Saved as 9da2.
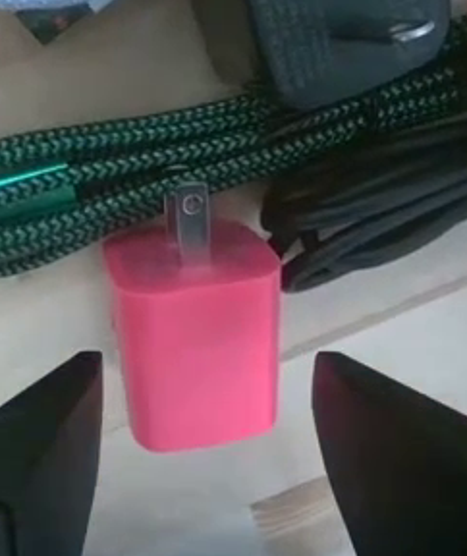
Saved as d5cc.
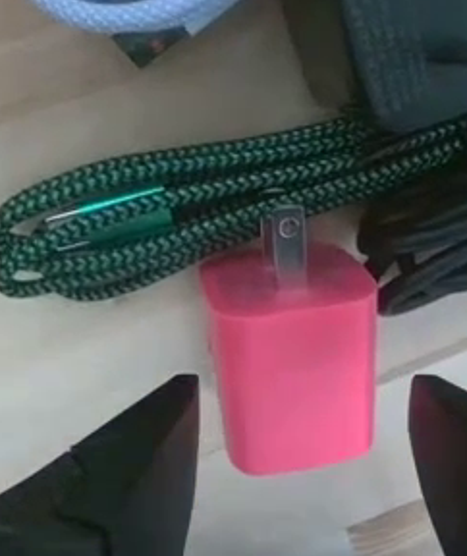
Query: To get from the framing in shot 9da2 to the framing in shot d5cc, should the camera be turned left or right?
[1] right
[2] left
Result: [2] left
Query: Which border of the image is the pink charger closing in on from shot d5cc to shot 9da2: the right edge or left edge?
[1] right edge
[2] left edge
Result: [2] left edge
